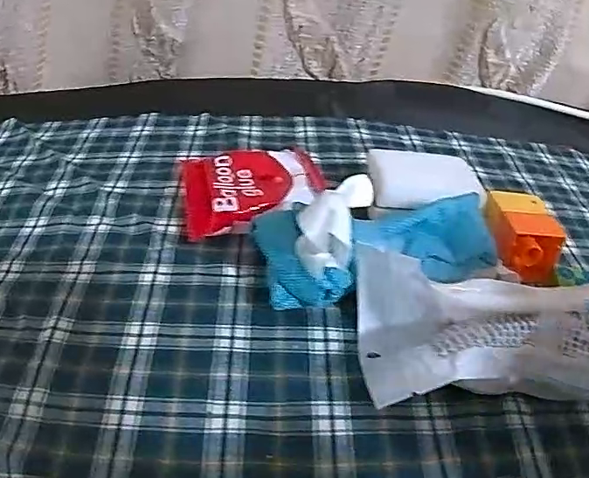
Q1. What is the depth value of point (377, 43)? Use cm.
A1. 43.3

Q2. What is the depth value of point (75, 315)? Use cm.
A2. 22.0

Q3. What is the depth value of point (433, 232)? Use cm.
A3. 22.3

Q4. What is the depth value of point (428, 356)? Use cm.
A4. 18.5

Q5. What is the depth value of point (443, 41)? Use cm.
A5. 43.2

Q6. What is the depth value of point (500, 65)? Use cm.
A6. 44.0

